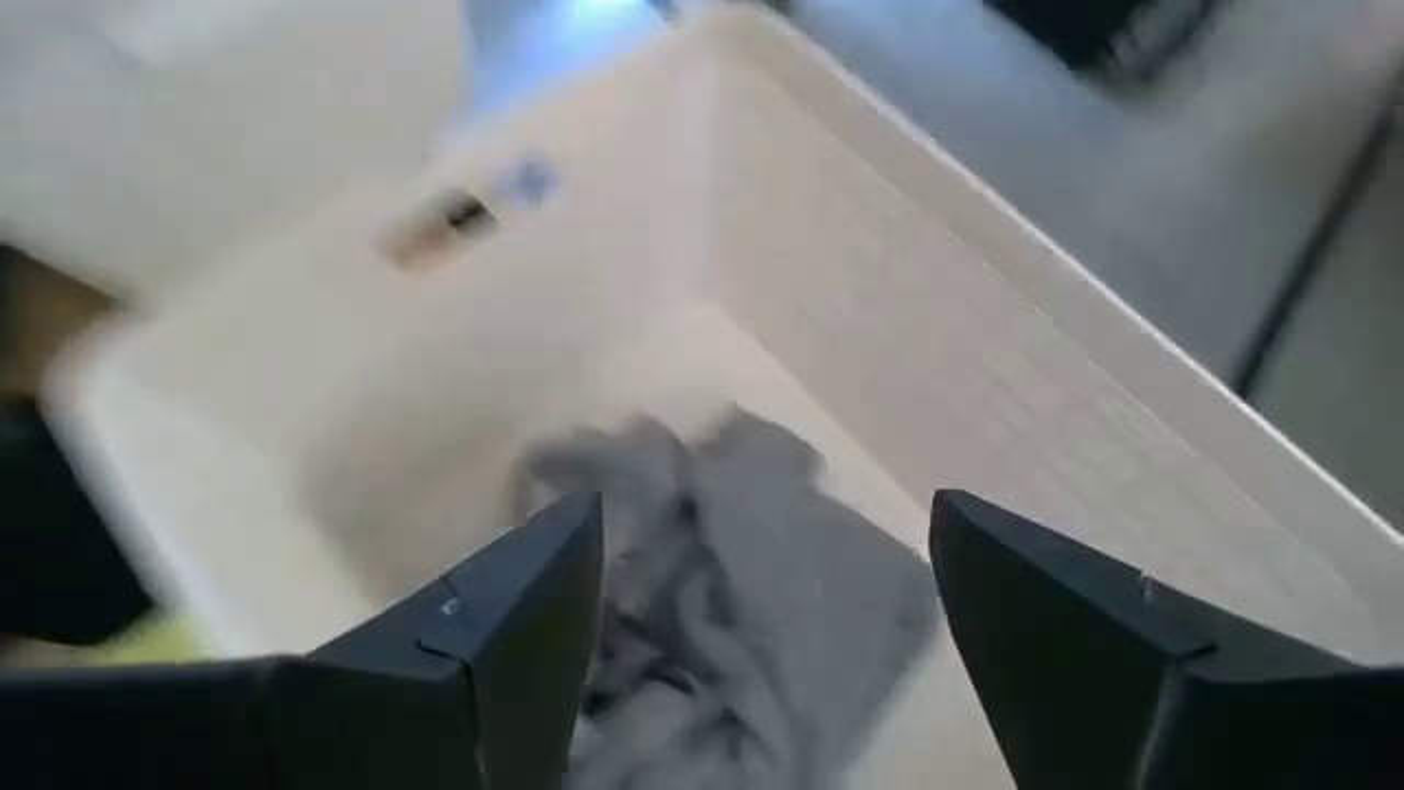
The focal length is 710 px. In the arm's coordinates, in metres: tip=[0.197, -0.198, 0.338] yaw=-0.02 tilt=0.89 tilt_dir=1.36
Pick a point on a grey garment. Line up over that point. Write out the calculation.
Grey garment: at (768, 595)
Where the gripper would land: (607, 702)
Error right in the image ≈ 0.084 m
Error up in the image ≈ 0.057 m
Image right, in the arm's axes = (cos(yaw), sin(yaw)) = (cos(-0.02), sin(-0.02)) = (1.000, -0.020)
Image up, in the arm's axes = (-sin(yaw), cos(yaw)) = (0.020, 1.000)
Move = error right × image right + error up × image up = 0.084 × (1.000, -0.020) + 0.057 × (0.020, 1.000) = (0.085, 0.055) m
New position = tip + move = (0.197, -0.198) + (0.085, 0.055) = (0.282, -0.143) m
Length of the move = √(0.085² + 0.055²) = 0.101 m
Lined up before the move (within 0.02 m)? 0.101 ≥ 0.02, so no
